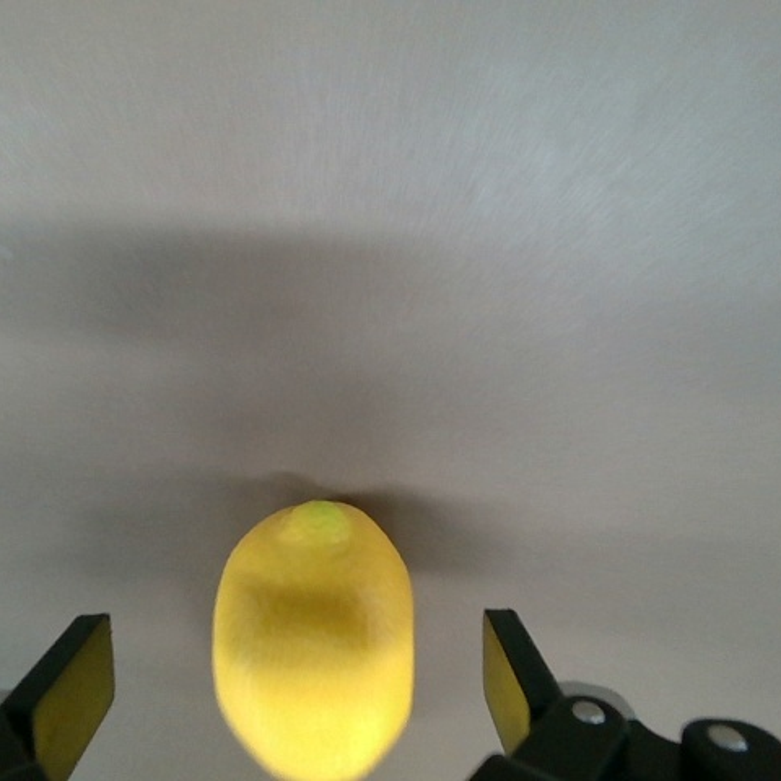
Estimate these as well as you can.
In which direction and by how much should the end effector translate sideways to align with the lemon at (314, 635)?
0.4 cm right.
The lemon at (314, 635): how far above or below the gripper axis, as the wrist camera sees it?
0.4 cm down.
